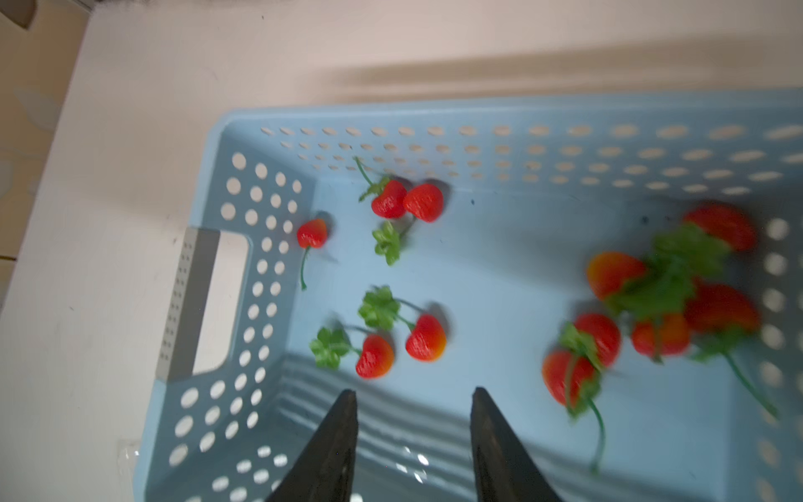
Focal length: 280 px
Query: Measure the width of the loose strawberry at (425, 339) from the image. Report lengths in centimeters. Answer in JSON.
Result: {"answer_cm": 2.4}
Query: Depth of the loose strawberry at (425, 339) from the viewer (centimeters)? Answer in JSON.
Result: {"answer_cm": 17.7}
